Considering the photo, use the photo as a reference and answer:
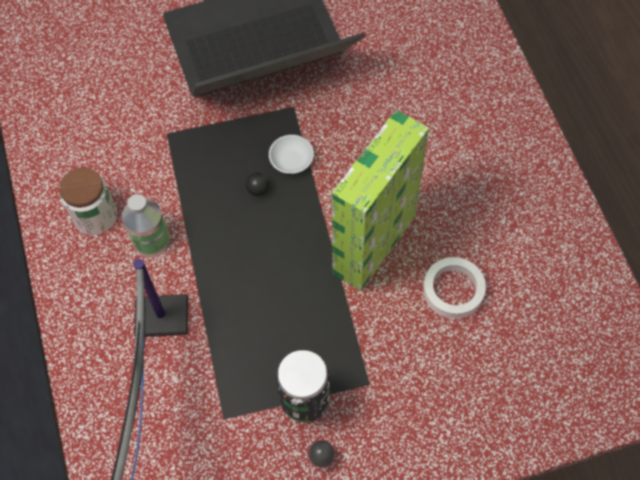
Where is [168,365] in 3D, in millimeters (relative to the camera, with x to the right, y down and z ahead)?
(-255, 211, 1625)

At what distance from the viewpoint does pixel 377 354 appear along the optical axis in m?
1.628

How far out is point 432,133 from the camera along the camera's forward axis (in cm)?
181.9

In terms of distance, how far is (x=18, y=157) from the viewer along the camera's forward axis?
181.1 cm

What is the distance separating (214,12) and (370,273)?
654 millimetres

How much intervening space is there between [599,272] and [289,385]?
0.601 m

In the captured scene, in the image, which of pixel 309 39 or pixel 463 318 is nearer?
pixel 463 318

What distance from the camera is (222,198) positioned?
1765 mm

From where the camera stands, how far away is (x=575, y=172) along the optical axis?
177.7 cm

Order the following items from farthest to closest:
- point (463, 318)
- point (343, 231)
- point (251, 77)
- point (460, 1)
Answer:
point (460, 1), point (251, 77), point (463, 318), point (343, 231)

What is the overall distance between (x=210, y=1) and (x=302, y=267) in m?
0.616

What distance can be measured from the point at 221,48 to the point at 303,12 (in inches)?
7.18

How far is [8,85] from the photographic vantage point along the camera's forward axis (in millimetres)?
1884

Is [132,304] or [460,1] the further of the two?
[460,1]

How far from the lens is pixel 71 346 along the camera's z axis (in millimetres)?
1643

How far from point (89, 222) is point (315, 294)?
41.4 centimetres

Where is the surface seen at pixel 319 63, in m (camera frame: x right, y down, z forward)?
(-0.001, -0.346, 1.895)

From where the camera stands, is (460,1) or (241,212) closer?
(241,212)

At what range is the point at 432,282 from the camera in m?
1.658

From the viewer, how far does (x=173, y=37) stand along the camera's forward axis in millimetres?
1914

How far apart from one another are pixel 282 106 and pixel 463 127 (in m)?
0.346

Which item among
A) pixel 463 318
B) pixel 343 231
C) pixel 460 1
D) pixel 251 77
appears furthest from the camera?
pixel 460 1

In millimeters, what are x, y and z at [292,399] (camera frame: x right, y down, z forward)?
(-42, 243, 1474)
